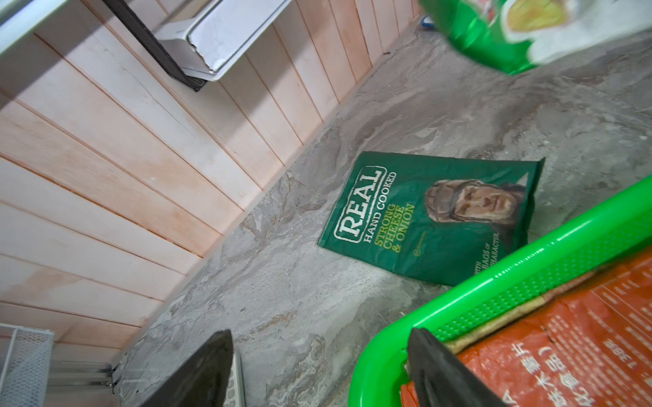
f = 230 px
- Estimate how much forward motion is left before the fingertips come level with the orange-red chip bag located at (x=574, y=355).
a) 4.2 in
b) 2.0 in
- b)
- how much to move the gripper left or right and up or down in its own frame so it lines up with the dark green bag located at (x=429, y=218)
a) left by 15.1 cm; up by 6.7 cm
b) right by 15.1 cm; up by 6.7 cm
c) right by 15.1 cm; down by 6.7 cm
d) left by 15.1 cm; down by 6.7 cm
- c)
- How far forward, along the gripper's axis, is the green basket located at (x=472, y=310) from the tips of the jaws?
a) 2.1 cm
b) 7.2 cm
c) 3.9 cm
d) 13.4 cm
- b)
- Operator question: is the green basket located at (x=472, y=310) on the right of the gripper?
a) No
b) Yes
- b)
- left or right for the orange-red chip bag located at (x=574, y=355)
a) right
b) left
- a)
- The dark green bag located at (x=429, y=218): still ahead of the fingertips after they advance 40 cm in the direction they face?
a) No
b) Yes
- a)
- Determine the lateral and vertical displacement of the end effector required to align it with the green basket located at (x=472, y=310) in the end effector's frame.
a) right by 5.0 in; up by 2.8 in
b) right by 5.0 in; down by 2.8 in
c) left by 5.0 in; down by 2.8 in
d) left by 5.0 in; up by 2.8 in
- b)
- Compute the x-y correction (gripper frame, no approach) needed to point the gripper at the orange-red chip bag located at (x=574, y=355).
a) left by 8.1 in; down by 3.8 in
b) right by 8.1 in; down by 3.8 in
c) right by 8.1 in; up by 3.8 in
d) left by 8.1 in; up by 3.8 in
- b)
